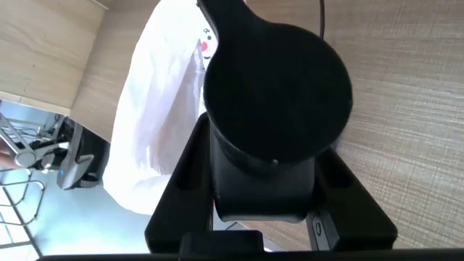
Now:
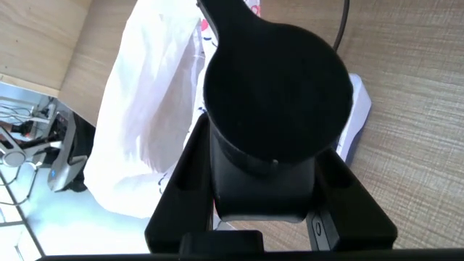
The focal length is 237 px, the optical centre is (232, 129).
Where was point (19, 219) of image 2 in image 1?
[27, 239]
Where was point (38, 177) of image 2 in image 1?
[45, 195]
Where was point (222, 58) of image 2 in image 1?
on the gripper
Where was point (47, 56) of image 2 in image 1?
[60, 78]
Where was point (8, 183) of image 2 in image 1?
[15, 204]
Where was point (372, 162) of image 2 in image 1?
[351, 155]
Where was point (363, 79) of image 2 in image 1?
hidden
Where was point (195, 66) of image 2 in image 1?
[197, 81]
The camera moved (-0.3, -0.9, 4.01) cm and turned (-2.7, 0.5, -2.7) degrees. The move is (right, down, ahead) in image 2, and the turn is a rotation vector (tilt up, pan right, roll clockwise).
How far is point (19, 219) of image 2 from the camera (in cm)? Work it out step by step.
Match in image 1: (27, 239)
Lens distortion: small
With the camera's turn undone = (27, 239) rotated by (2.7, -0.5, 2.7) degrees = (23, 217)
Parallax in x = 23 - 19 = 4 px, too small to triangulate
Depth: about 216.3 cm
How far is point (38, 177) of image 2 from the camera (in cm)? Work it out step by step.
Match in image 1: (45, 195)
Lens distortion: small
With the camera's turn undone = (45, 195) rotated by (2.7, -0.5, 2.7) degrees = (41, 175)
Parallax in x = 41 - 38 = 3 px, too small to triangulate
Depth: about 224.3 cm
